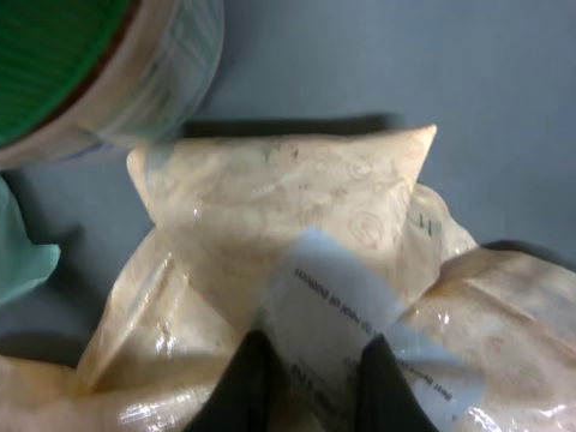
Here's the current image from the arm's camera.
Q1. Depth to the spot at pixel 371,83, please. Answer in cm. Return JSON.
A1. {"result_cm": 10.3}

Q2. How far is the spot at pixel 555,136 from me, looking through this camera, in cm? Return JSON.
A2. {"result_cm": 10.6}

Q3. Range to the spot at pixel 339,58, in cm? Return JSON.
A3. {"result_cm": 10.1}

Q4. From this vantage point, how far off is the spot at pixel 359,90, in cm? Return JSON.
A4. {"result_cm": 10.3}

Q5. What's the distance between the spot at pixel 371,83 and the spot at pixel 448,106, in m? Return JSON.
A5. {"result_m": 0.022}

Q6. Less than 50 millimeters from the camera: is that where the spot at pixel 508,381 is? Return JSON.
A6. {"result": false}

